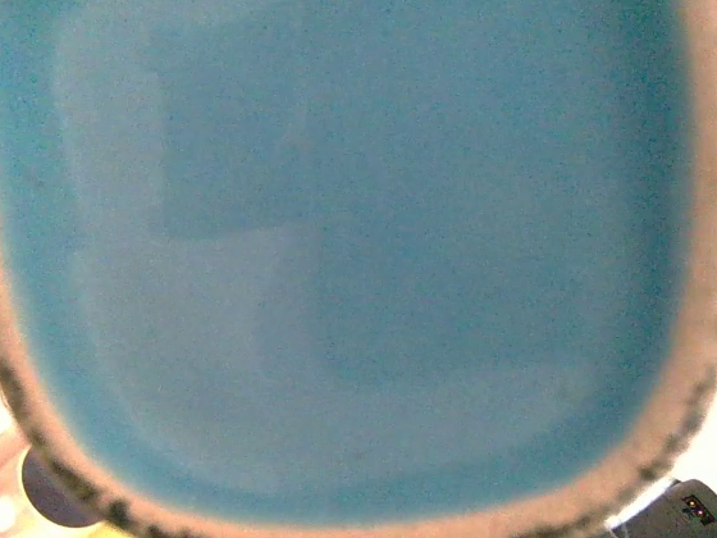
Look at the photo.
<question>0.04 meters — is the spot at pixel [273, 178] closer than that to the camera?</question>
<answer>no</answer>
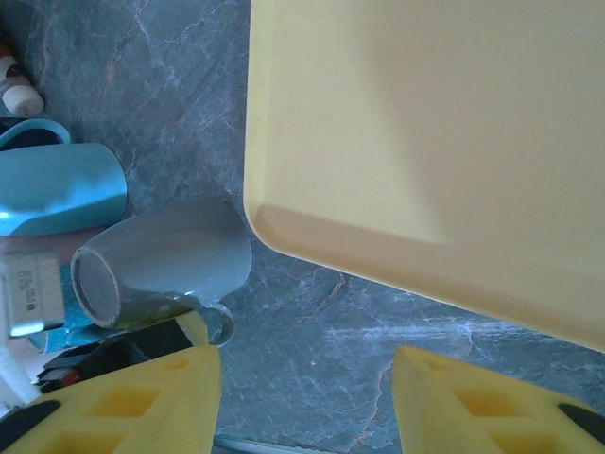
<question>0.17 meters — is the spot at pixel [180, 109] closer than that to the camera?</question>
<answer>no</answer>
